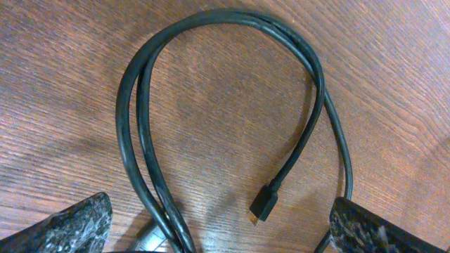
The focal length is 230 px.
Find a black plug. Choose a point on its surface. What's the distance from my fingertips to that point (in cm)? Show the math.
Where the fingertips would meet: at (223, 208), depth: about 9.5 cm
Black plug: at (264, 201), depth: about 16.5 cm
Ahead = object depth - fingertip depth = 16.5 - 9.5 = 7.0 cm
Right of the fingertips: about 2.9 cm
Down from the fingertips: about 2.0 cm
Distance = sqrt(ahead^2 + right^2 + down^2) = sqrt(7.0^2 + 2.9^2 + 2.0^2) = 7.8 cm
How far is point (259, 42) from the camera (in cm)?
15.0
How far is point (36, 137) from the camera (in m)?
0.116
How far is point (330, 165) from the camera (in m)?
0.193
